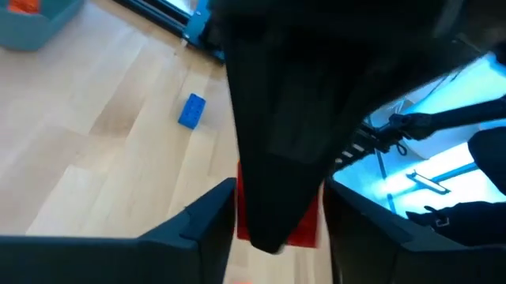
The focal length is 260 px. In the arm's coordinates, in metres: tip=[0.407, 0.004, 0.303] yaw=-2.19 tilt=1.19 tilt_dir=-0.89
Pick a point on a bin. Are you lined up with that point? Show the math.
Bin: pixel (32, 28)
Spot straight below the gripper: (278, 189)
Gap right in the image ≈ -0.233 m
Gap up in the image ≈ 0.287 m
Image right, in the arm's axes = (cos(yaw), sin(yaw)) = (cos(-2.19), sin(-2.19)) = (-0.580, -0.814)
Image up, in the arm's axes = (-sin(yaw), cos(yaw)) = (0.814, -0.580)
Move = gap right * image right + gap up * image up = -0.233 * (-0.580, -0.814) + 0.287 * (0.814, -0.580) = (0.369, 0.023) m
Target = tip + move = (0.407, 0.004) + (0.369, 0.023) = (0.776, 0.027) m
Length of the move = sqrt(0.369^2 + 0.023^2) = 0.370 m
Lined up (within 0.02 m)? 0.370 >= 0.02, so no
